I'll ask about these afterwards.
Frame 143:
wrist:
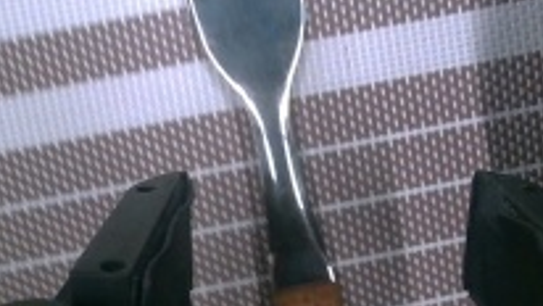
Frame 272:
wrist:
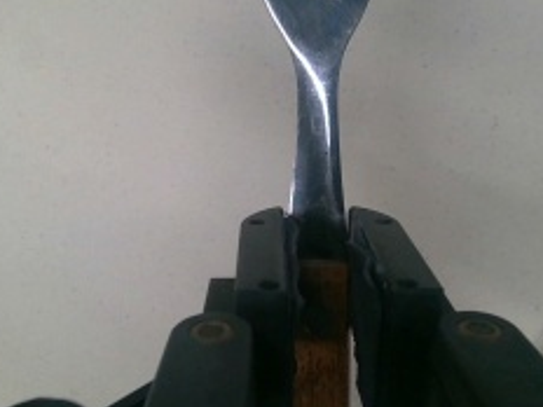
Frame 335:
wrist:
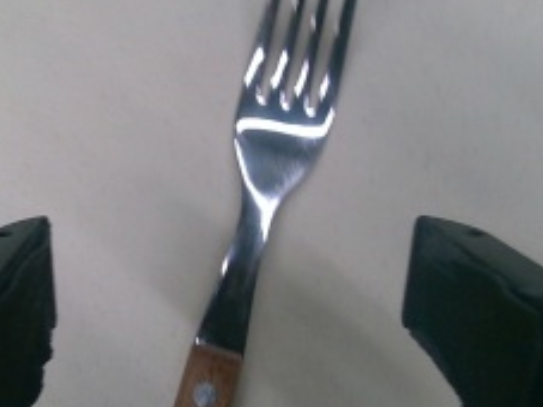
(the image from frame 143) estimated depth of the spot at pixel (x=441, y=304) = 5 inches
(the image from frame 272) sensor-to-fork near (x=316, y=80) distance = 4 inches
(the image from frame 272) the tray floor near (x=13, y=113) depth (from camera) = 7 inches
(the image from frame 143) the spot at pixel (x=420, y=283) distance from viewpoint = 5 inches
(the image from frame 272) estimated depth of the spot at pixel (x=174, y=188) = 6 inches
